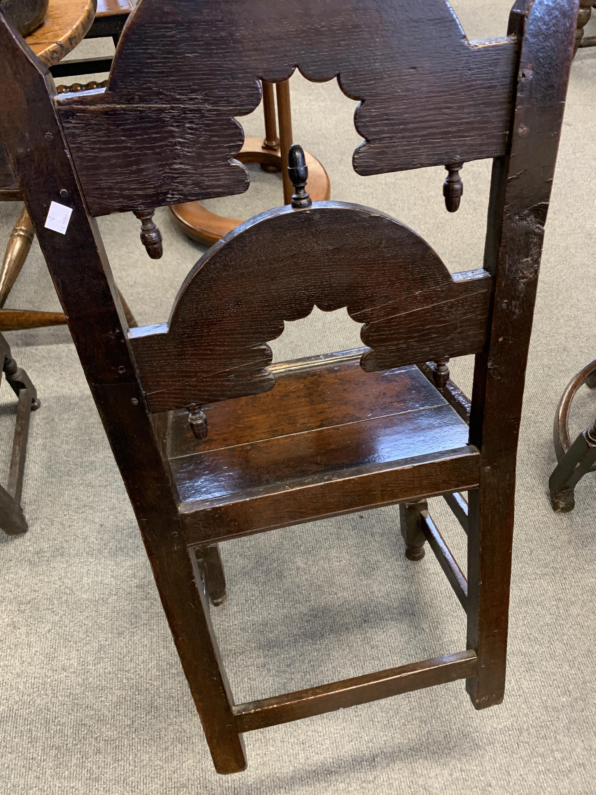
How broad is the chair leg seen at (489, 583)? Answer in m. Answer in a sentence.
The span of the chair leg seen at (489, 583) from edge to edge is 0.05 m.
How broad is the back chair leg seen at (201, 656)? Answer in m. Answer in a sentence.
The span of the back chair leg seen at (201, 656) from edge to edge is 0.05 m.
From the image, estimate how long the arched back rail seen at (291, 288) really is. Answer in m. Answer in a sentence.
Taking its longest dimension, the arched back rail seen at (291, 288) measures about 0.38 m.
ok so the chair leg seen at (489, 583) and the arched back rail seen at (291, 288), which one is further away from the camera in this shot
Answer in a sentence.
Seen from the camera, of the chair leg seen at (489, 583) and the arched back rail seen at (291, 288) the further one is the chair leg.
